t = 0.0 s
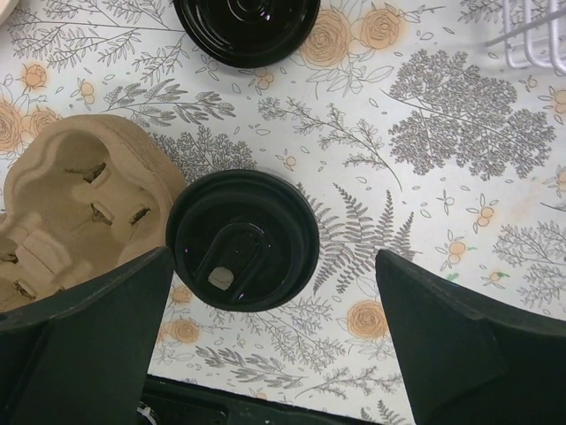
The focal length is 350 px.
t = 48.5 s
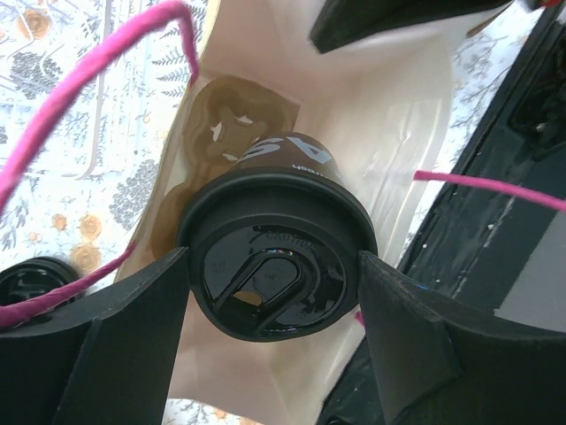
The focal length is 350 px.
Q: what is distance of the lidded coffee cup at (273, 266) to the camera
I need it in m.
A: Roughly 0.141 m from the viewpoint.
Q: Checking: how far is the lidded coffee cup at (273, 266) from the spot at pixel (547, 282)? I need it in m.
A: roughly 0.431 m
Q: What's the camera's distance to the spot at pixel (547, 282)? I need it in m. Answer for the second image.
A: About 0.413 m from the camera.
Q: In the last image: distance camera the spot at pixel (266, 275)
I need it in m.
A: Looks like 0.144 m.
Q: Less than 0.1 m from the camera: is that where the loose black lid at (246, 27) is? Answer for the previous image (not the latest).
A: no
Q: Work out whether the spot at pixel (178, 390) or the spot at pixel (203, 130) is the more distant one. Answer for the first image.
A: The spot at pixel (178, 390).
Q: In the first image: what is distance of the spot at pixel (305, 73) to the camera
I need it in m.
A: 0.261 m or so.
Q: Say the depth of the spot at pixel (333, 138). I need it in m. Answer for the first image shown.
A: I'd say 0.272 m.
